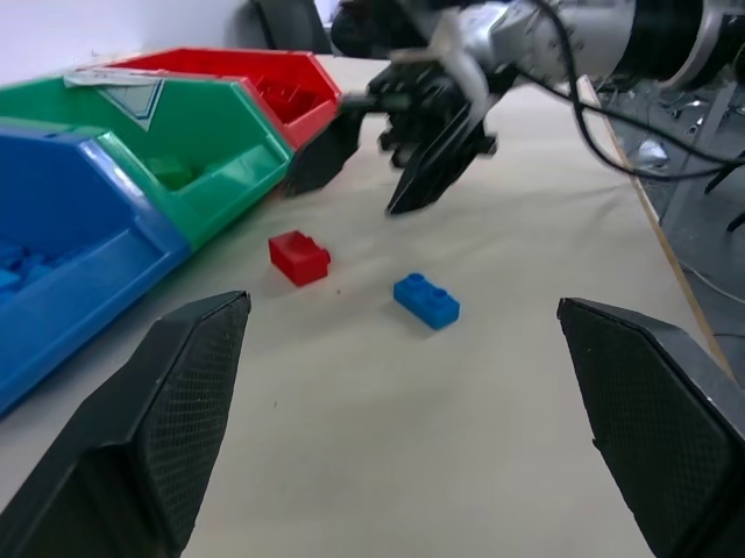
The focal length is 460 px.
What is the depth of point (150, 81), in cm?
29.5
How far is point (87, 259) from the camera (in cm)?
17.2
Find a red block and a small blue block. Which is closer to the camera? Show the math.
Red block: pixel (296, 255), depth ≈ 23.6 cm
Small blue block: pixel (427, 301), depth ≈ 21.1 cm
Compare the depths: 21.1 < 23.6
Answer: small blue block
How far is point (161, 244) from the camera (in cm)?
19.7
